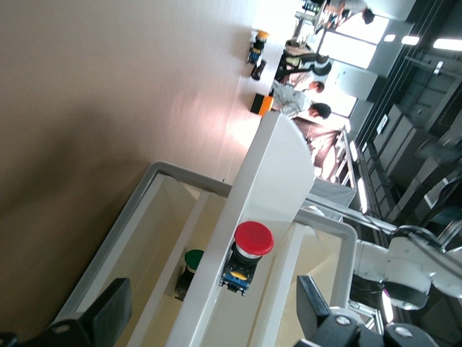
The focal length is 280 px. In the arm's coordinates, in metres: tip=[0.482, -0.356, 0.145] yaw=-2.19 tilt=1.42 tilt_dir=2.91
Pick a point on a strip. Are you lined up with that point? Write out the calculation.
Strip: pixel (267, 173)
Going straight down, the gripper lands at: (2, 192)
Error right in the image ≈ 0.104 m
Error up in the image ≈ -0.083 m (measured parallel to the ground, though from here the point appears above the landing spot)
Image right, in the arm's axes = (cos(yaw), sin(yaw)) = (cos(-2.19), sin(-2.19)) = (-0.580, -0.814)
Image up, in the arm's axes = (-sin(yaw), cos(yaw)) = (0.814, -0.580)
Move = error right × image right + error up × image up = 0.104 × (-0.580, -0.814) + (-0.083) × (0.814, -0.580) = (-0.128, -0.037) m
Target = tip + move = (0.482, -0.356) + (-0.128, -0.037) = (0.354, -0.393) m
Length of the move = √((-0.128)² + (-0.037)²) = 0.133 m
Lined up (within 0.02 m)? 0.133 ≥ 0.02, so no
